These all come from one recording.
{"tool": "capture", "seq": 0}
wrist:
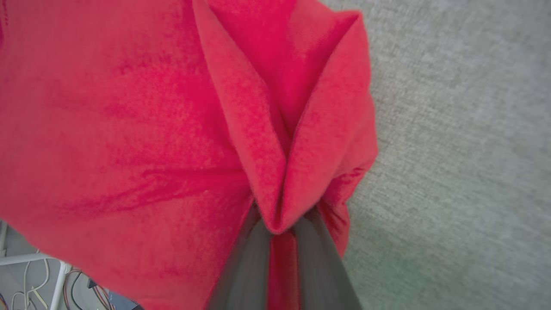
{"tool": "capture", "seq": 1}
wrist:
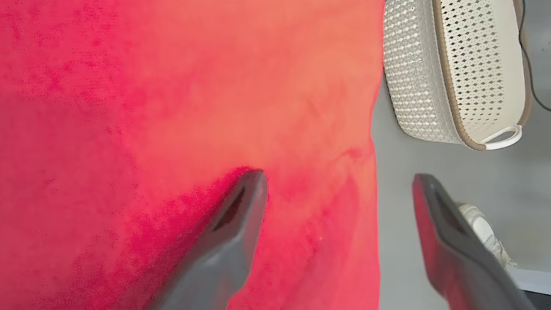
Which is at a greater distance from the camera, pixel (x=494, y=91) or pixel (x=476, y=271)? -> pixel (x=494, y=91)
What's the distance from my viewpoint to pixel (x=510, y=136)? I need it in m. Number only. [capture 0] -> 0.06
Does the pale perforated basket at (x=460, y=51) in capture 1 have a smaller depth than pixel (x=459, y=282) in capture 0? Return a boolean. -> False
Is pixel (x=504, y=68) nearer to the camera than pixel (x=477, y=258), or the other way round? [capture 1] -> pixel (x=477, y=258)
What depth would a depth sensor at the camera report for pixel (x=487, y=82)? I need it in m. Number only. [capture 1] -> 0.67
